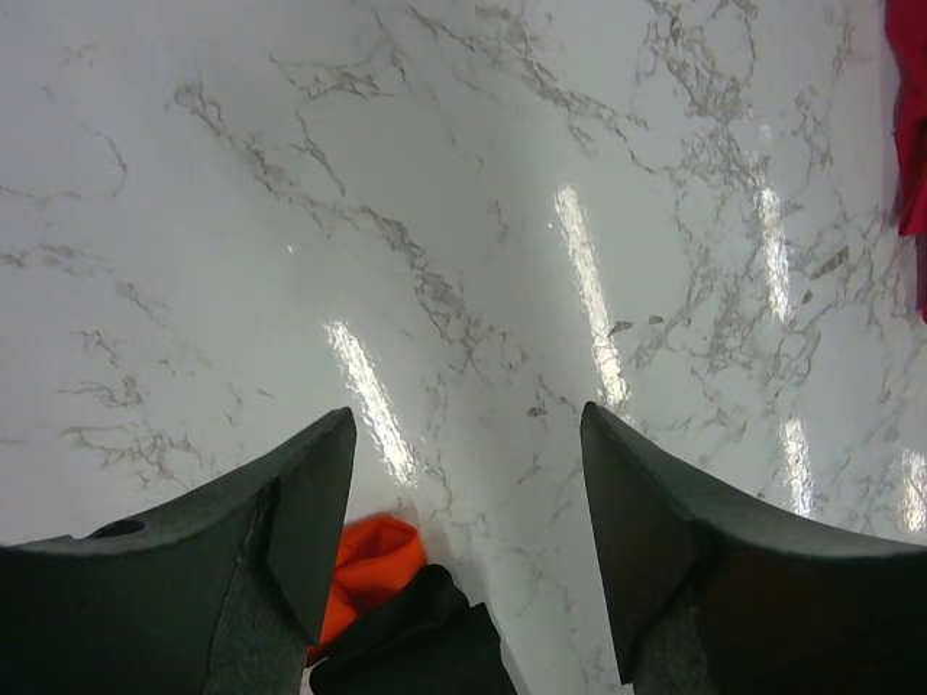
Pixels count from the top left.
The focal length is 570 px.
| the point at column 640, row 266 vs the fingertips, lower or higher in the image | higher |
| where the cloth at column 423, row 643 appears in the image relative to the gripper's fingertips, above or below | below |
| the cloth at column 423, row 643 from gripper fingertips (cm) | 19.0 |
